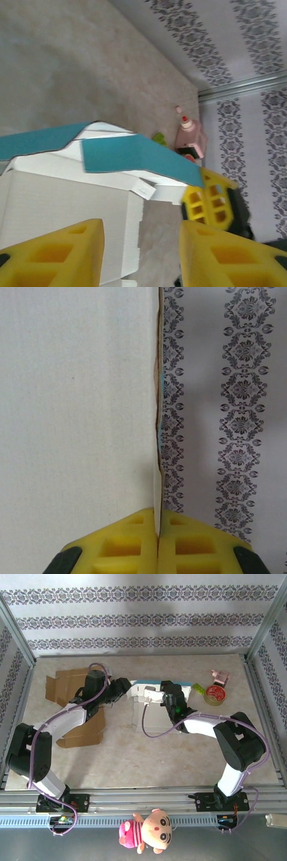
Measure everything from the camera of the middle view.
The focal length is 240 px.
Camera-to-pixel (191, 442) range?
0.426 meters
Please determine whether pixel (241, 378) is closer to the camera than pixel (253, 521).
yes
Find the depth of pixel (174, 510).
0.477 meters
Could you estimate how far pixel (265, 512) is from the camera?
0.417 meters
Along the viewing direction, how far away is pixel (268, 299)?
0.329 meters
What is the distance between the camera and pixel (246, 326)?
0.347 meters
